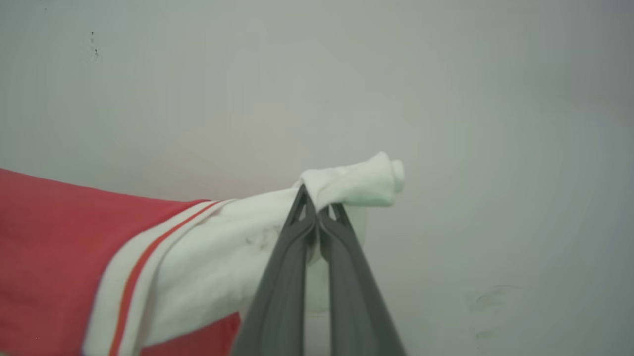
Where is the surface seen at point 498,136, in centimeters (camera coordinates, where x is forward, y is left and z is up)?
(33.7, -26.1, 5.5)

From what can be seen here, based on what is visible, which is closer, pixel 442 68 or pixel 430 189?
pixel 442 68

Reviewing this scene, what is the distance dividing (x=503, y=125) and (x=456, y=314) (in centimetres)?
36.1

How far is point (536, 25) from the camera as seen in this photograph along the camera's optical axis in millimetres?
280

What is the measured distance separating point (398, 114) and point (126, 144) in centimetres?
42.3

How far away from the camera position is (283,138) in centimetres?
35.8

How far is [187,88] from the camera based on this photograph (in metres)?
0.345

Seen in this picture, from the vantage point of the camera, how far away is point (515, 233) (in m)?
0.387

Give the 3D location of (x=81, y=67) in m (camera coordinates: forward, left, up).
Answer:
(0.345, 0.353, 0.162)

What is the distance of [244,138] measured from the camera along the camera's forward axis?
36.2 centimetres

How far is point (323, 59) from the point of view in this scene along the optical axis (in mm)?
323

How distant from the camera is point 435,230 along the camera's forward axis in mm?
395

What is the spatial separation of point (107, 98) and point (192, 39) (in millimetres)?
164

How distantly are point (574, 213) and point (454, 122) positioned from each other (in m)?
0.267

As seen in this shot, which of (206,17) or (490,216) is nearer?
(206,17)

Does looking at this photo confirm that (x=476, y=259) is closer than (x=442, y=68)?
No

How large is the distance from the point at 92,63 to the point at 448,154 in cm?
54.6

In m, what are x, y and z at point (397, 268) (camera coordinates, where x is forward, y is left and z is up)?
(0.425, -0.146, -0.165)

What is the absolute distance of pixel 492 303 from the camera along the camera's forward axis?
440 millimetres

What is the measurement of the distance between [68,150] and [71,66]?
140 mm

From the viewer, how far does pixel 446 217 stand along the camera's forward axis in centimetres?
38.5
